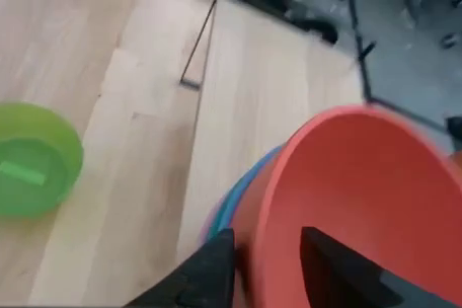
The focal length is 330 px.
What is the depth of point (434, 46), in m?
3.006
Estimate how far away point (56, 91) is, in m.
0.399
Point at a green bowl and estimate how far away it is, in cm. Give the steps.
Pixel: (8, 147)
Edges: (6, 215), (10, 104)
Apparent span = √((10 - 6)² + (215 - 104)²) = 111 px
Real span ≈ 11.1 cm
Depth = focal length × real span / apparent span = 330 × 11.1 / 111 = 33.0 cm
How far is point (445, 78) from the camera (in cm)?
282.3
